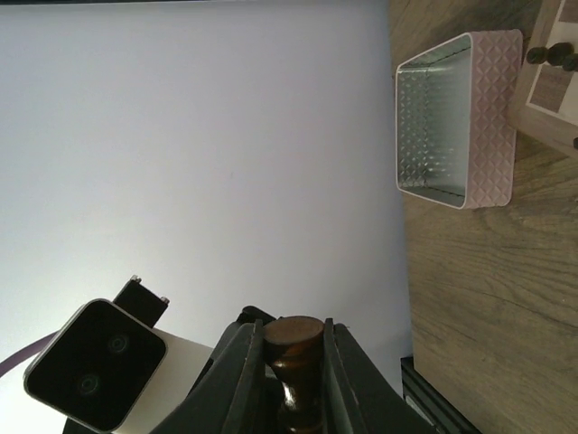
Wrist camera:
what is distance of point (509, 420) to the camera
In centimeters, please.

38.8

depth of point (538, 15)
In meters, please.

0.306

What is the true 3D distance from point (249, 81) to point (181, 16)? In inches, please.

6.8

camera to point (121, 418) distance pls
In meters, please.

0.147

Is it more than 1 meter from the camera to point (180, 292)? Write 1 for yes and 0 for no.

0

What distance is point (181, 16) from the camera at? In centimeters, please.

64.7

